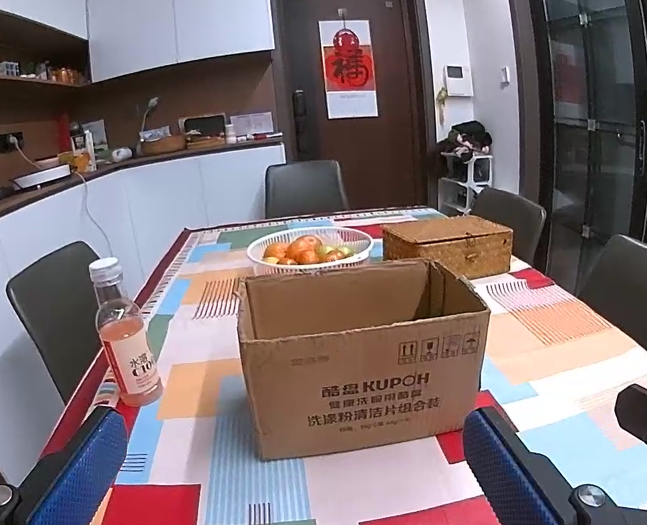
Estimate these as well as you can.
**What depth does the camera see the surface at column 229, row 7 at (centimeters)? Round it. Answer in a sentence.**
In this image, the depth of the surface at column 229, row 7 is roughly 181 cm.

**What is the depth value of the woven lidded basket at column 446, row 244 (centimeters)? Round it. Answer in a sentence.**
The woven lidded basket at column 446, row 244 is at a depth of 76 cm.

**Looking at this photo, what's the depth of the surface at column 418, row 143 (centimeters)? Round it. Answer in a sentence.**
The surface at column 418, row 143 appears at a camera distance of 263 cm.

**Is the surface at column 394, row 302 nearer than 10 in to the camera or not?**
No

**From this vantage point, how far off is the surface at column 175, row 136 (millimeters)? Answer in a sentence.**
From the lens, the surface at column 175, row 136 is about 2095 mm away.

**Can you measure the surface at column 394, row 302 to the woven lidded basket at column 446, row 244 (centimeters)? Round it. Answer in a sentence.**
The distance of the surface at column 394, row 302 from the woven lidded basket at column 446, row 244 is about 31 cm.

